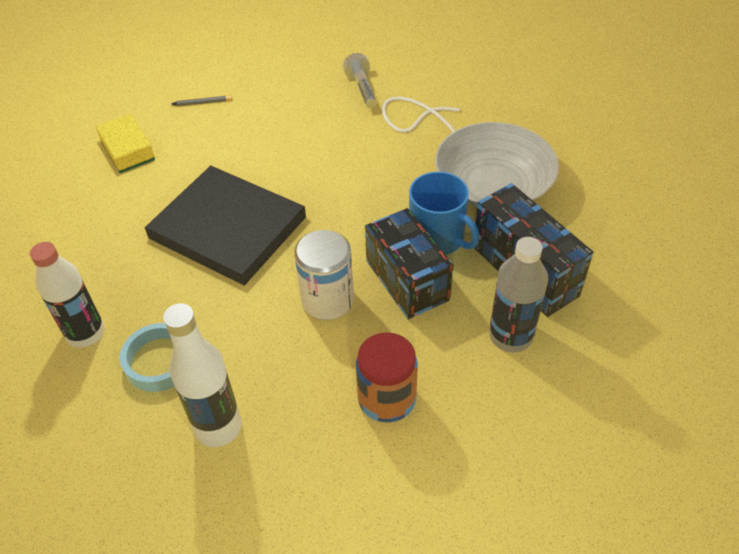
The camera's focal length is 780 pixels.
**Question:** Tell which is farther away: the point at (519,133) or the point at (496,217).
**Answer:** The point at (519,133)

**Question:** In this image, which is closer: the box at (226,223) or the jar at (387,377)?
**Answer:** The jar

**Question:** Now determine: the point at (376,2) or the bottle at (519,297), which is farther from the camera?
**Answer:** The point at (376,2)

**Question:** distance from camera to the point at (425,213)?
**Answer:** ~108 centimeters

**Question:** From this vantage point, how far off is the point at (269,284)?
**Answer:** ~111 centimeters

